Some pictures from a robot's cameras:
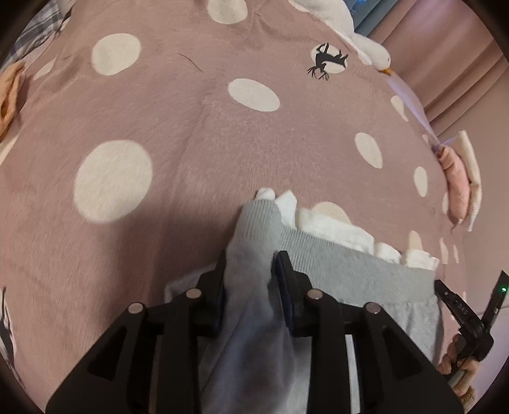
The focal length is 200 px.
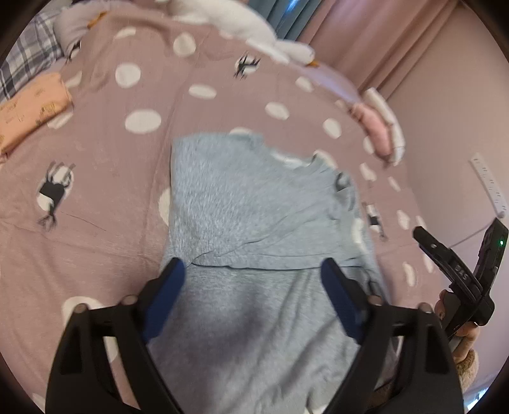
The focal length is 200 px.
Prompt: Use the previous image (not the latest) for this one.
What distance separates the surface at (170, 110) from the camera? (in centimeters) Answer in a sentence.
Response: It's roughly 15.4 cm from the lens.

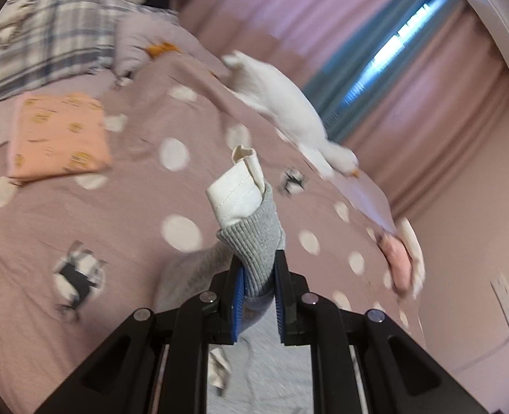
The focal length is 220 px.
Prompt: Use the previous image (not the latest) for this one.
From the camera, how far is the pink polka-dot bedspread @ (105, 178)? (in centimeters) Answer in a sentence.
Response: It's about 19.6 cm away.

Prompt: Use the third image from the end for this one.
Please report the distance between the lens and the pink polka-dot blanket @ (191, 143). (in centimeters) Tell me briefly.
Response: Roughly 14.9 cm from the viewpoint.

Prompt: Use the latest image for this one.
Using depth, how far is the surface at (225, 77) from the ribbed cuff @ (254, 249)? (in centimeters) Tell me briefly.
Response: Estimated: 69.9 cm.

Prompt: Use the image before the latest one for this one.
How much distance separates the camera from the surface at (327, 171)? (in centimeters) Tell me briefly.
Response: Roughly 39.8 cm.

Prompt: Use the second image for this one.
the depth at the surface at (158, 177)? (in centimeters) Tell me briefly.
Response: 23.3 cm, roughly.

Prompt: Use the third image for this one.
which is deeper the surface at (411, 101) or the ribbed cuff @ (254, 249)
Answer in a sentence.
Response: The surface at (411, 101) sits farther back.

